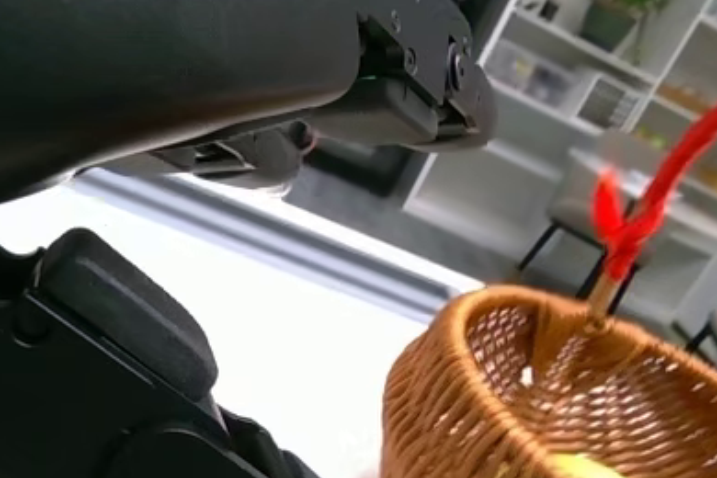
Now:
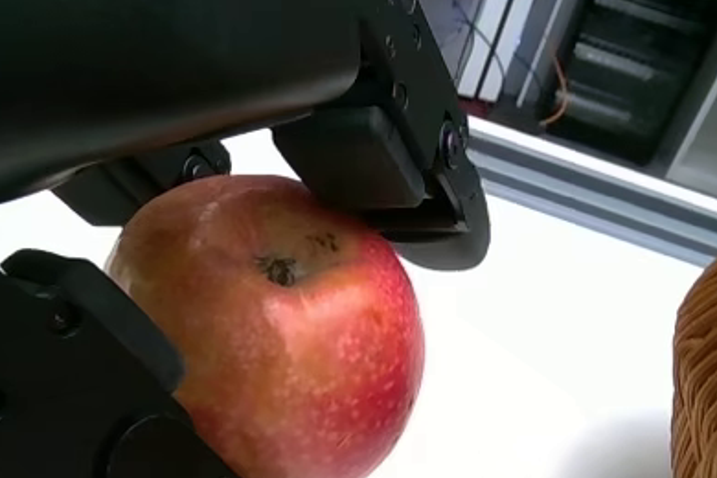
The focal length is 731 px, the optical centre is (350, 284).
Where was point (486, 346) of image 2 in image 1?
[253, 395]
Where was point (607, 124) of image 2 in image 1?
[353, 158]
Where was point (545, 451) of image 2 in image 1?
hidden
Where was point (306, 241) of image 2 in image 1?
hidden
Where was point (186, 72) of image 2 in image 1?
on the gripper
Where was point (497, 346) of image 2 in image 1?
[261, 395]
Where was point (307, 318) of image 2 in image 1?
hidden
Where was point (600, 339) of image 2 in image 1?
[336, 385]
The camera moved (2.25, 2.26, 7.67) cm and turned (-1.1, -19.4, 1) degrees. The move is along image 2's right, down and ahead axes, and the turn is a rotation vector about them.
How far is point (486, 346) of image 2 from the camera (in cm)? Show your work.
In image 1: (253, 395)
Lens distortion: small
With the camera's turn undone = (253, 395) rotated by (1.1, 19.4, -1) degrees = (505, 381)
Parallax in y = 381 - 346 = 35 px
Pixels from centre = 381 - 284 = 97 px
Depth = (focal length * move down - pixels from centre * move ahead) / parallax = (731 * 2.26 - 97 * 7.67) / 35 = (1652.06 - 743.99) / 35 = 908.07 / 35 = 25.9 cm
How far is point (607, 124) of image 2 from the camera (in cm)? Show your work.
In image 1: (353, 158)
Lens distortion: small
With the camera's turn undone = (353, 158) rotated by (1.1, 19.4, -1) degrees = (609, 133)
Parallax in y = 133 - 124 = 9 px, too small to triangulate
Estimated depth ~ 322.9 cm
